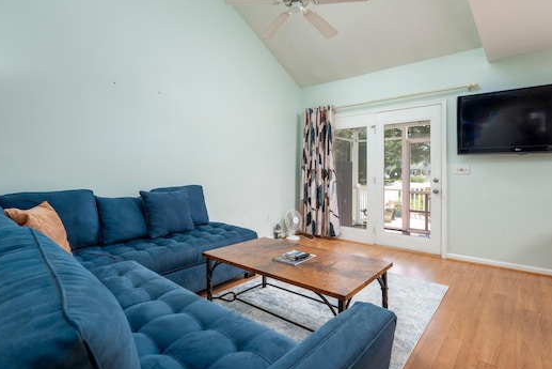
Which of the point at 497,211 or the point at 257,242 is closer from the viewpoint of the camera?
the point at 257,242

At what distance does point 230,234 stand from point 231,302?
2.08ft

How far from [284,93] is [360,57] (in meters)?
1.32

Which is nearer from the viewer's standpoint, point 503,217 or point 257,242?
point 257,242

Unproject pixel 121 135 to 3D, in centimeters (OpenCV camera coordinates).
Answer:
(-157, -50, 287)

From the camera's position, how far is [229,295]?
2491 mm

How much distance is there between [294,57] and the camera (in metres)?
4.33

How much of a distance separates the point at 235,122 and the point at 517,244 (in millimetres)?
3668

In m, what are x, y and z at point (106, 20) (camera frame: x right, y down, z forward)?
(-1.67, -1.61, 2.73)

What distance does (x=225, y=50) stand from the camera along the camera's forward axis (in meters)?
3.73

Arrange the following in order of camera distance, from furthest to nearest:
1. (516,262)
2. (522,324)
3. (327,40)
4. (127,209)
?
1. (327,40)
2. (516,262)
3. (127,209)
4. (522,324)

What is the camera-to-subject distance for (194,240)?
8.50 ft

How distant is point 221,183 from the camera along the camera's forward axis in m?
3.78

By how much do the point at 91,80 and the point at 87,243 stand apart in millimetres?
1506

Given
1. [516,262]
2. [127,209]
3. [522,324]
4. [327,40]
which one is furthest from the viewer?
[327,40]

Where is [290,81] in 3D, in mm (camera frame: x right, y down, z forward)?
(257, -1772, 4812)

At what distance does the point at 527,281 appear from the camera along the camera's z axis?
2849 millimetres

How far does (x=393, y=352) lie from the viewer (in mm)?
1787

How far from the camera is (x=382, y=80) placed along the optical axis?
4.05 m

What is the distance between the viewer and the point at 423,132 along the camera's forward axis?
3.76 m

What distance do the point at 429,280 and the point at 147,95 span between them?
350cm

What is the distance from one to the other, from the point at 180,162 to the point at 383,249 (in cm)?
295
